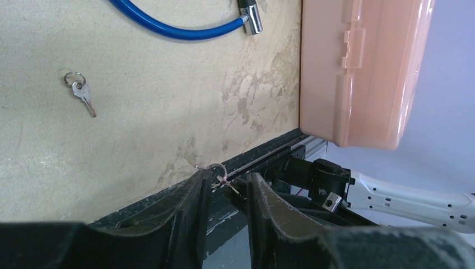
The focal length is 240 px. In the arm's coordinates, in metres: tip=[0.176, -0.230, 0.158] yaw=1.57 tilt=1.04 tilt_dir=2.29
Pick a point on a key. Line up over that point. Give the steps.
Key: at (81, 92)
Spot straight below the gripper: (112, 138)
Offset right in the image: about -0.023 m
Offset up in the image: about 0.046 m
Image right, in the arm's axes = (cos(yaw), sin(yaw)) = (cos(1.57), sin(1.57)) = (0.001, 1.000)
Image up, in the arm's axes = (-sin(yaw), cos(yaw)) = (-1.000, 0.001)
Move = offset right * image right + offset up * image up = -0.023 * (0.001, 1.000) + 0.046 * (-1.000, 0.001) = (-0.046, -0.023) m
Target = tip + move = (0.176, -0.230) + (-0.046, -0.023) = (0.130, -0.253) m
Length of the move = sqrt((-0.046)^2 + (-0.023)^2) = 0.051 m
Lined up to begin with (within 0.02 m)? 0.051 >= 0.02, so no
